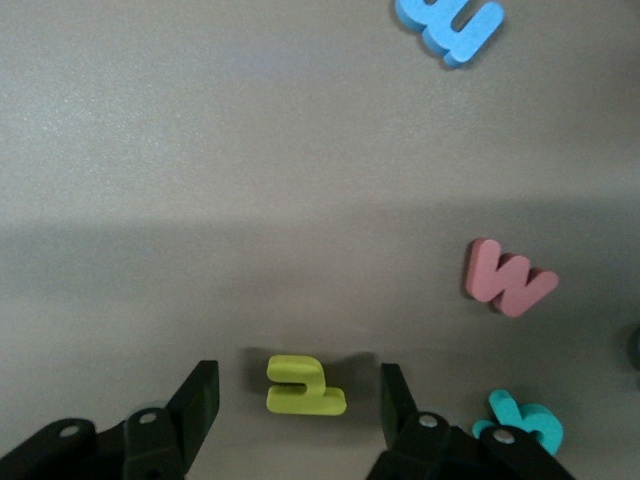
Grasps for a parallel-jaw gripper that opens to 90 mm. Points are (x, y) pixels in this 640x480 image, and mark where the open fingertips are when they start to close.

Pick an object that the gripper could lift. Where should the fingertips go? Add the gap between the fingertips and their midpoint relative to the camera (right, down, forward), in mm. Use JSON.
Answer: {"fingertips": [[475, 327], [532, 231]], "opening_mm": 46, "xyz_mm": [75, 15, 161]}

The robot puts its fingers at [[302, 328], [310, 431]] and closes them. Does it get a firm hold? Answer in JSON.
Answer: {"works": true}

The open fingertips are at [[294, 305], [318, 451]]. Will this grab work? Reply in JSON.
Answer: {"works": true}

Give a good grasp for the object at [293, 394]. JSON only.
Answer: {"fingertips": [[306, 427], [307, 333]]}

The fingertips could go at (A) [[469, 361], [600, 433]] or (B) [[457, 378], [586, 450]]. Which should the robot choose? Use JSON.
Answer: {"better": "B", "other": "slips"}

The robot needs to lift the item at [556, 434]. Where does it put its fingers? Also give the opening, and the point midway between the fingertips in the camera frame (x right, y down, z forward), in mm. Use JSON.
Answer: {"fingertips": [[455, 375], [590, 452]], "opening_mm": 75, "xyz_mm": [90, 76, 172]}

